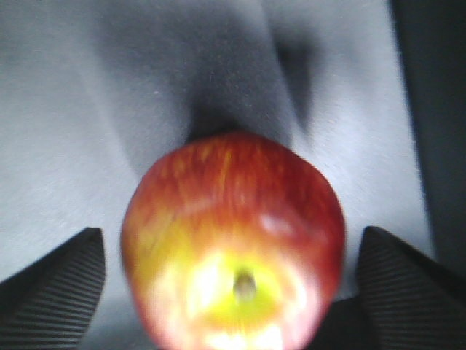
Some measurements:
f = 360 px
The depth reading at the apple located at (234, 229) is 0.089 m.
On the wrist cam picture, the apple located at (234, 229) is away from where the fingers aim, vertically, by 0.025 m up.
